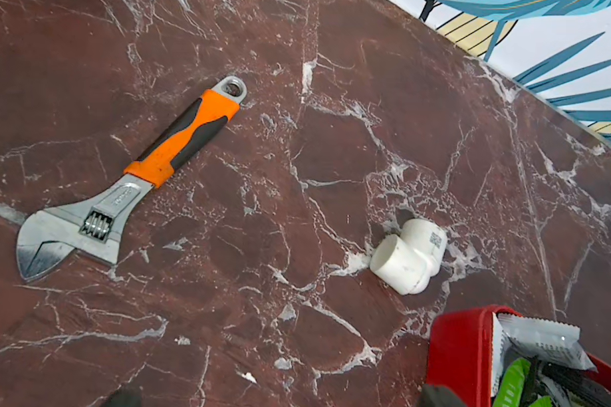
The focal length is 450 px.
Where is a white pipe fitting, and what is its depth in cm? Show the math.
Location: (410, 253)
Opposite edges: (387, 284), (435, 224)
Apparent span = √((435 − 387)² + (284 − 224)²) = 77 px
Real span ≈ 6.2 cm
Depth = focal length × real span ÷ apparent span = 450 × 6.2 ÷ 77 = 36.2 cm
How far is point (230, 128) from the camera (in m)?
0.36
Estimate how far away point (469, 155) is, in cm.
48.8
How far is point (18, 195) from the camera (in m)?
0.27
